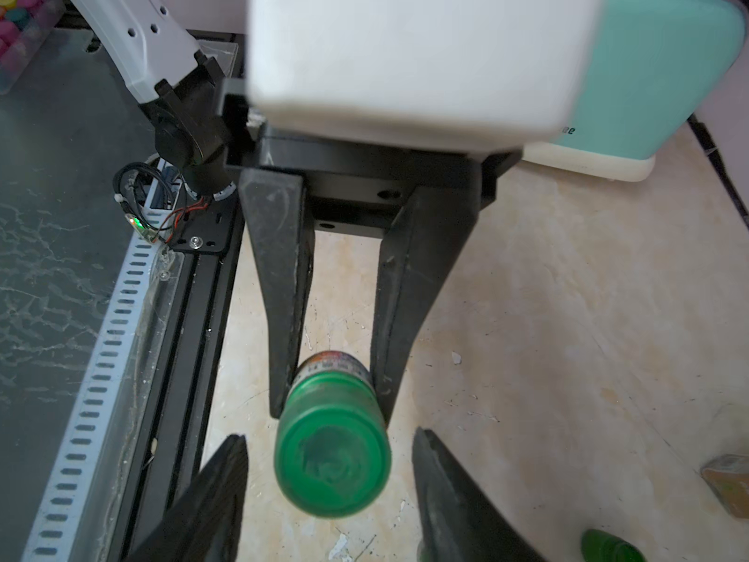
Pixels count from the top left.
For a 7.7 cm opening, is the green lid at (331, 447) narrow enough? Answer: Yes
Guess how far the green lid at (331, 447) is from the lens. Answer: Around 8.9 cm.
